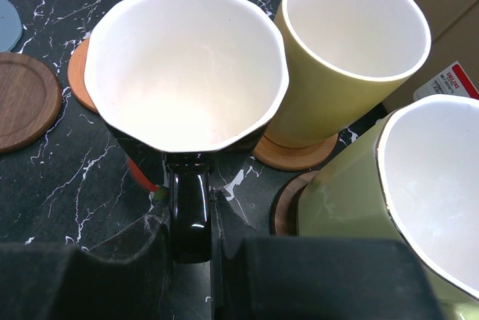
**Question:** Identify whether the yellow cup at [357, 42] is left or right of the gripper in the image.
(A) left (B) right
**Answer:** (B) right

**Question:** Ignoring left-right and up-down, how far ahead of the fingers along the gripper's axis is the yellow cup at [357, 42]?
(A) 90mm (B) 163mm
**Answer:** (A) 90mm

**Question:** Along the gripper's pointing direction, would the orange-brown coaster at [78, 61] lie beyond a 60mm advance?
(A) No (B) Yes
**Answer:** (B) Yes

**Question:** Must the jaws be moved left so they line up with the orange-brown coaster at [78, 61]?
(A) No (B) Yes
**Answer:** (B) Yes

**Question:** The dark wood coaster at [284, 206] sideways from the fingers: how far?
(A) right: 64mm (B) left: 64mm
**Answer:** (A) right: 64mm

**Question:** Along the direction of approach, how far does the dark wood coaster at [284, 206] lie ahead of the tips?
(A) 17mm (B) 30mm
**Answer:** (B) 30mm

